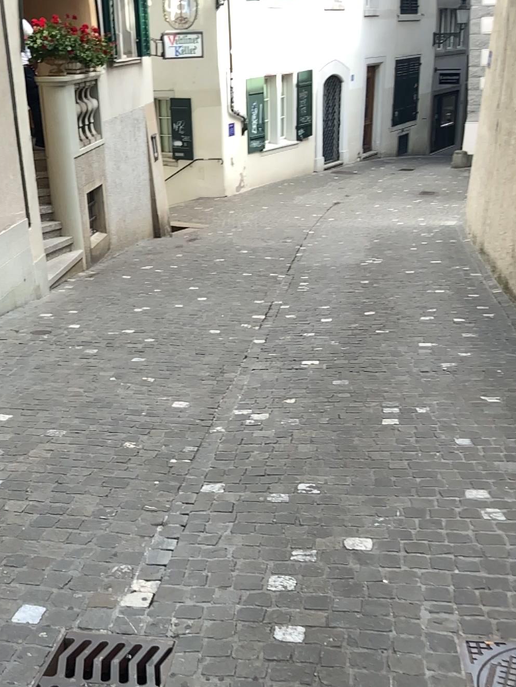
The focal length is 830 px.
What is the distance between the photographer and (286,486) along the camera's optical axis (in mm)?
3698

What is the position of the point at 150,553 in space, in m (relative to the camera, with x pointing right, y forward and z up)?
(-0.41, 3.12, -0.80)

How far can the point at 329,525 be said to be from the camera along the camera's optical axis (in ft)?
10.9

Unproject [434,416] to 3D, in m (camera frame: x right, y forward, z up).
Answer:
(0.95, 4.53, -0.40)

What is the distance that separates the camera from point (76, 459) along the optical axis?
3.99 meters

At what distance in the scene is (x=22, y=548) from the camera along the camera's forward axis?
10.2 feet

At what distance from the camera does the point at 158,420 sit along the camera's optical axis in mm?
4529

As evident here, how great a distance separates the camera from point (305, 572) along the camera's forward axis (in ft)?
9.72

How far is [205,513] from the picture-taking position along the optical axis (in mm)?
3441

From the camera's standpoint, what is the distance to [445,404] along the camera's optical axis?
470 cm

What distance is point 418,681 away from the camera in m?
2.37

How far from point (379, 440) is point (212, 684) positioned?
6.80 ft

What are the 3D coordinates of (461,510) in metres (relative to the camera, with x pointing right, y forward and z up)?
(0.84, 3.44, -0.69)
